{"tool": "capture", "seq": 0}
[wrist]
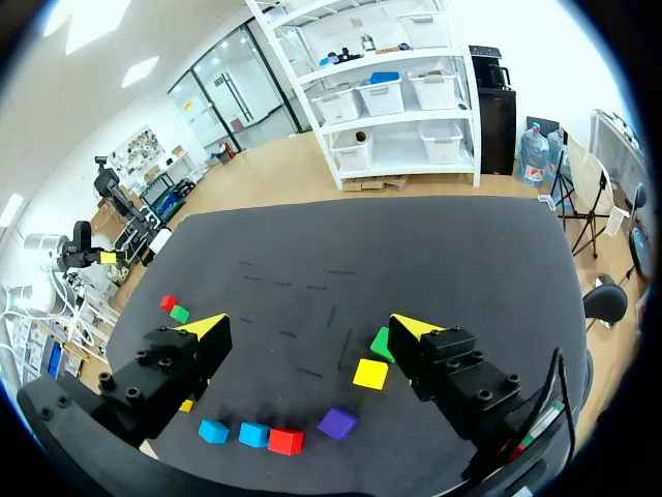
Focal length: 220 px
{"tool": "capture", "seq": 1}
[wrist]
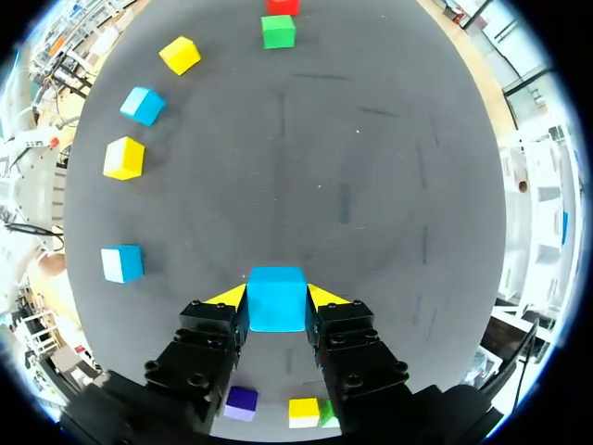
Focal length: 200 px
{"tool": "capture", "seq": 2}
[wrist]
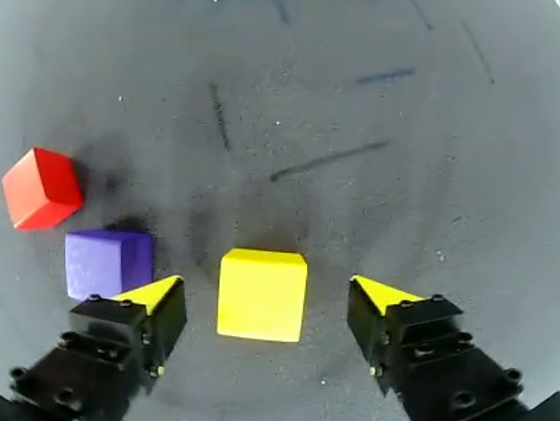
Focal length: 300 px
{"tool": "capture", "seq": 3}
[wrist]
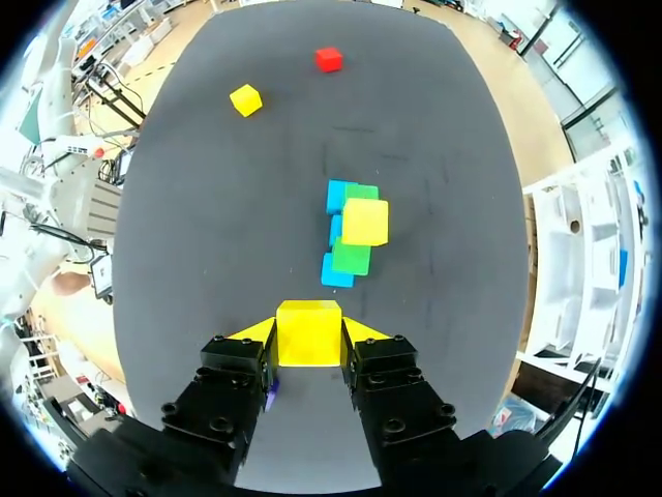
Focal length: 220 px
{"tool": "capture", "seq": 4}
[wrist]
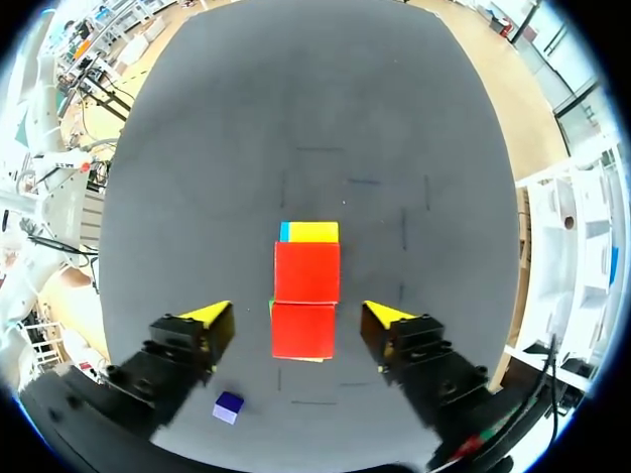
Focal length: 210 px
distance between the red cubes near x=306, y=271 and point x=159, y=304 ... 0.23 m.
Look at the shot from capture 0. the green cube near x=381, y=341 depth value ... 0.22 m.
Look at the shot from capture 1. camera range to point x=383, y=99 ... 0.15 m.
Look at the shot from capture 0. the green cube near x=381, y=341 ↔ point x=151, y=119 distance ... 4.61 m.
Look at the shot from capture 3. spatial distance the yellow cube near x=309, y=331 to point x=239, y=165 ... 0.22 m.
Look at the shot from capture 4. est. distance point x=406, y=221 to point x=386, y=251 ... 0.04 m.
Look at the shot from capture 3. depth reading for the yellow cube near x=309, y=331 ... 0.11 m.
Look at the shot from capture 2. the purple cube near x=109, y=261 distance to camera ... 0.10 m.
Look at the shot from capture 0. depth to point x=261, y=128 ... 3.37 m.
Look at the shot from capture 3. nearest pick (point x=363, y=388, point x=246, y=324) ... Point x=363, y=388.
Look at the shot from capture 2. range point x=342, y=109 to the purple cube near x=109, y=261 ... 0.12 m.
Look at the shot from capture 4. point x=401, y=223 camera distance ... 0.21 m.
